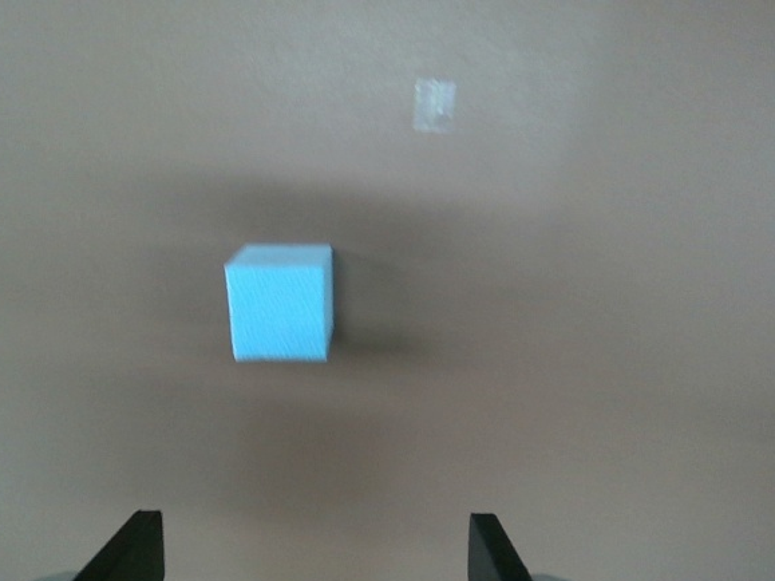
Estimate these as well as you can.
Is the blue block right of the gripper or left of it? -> left
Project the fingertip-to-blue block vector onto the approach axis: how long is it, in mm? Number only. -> 157
